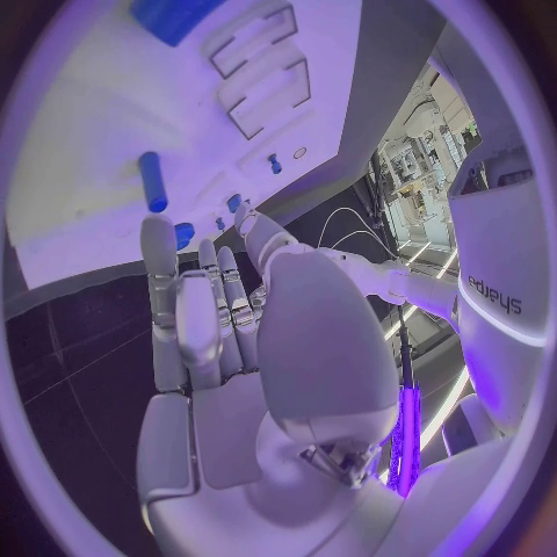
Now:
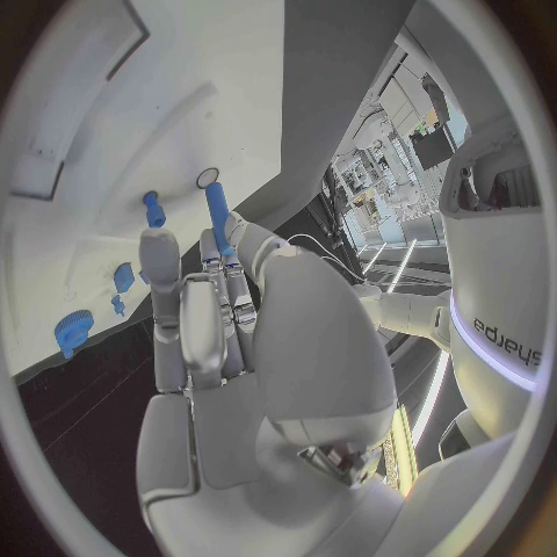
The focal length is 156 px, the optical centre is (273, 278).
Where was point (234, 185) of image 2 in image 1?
[308, 159]
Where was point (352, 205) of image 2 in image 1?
[398, 195]
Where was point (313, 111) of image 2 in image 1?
[362, 118]
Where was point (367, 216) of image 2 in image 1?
[413, 209]
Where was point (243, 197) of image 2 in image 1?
[309, 168]
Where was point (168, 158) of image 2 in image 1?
[285, 138]
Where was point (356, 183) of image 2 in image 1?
[405, 172]
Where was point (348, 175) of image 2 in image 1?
[397, 163]
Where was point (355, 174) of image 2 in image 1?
[405, 163]
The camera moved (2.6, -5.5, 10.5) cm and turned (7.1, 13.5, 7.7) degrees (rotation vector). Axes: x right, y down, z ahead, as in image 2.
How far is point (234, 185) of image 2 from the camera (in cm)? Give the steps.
Same point in image 1: (308, 159)
Lens distortion: too large to triangulate
Depth ~ 17.2 cm
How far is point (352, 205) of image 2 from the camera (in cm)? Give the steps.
Same point in image 1: (398, 195)
Lens distortion: too large to triangulate
Depth ~ 292.6 cm
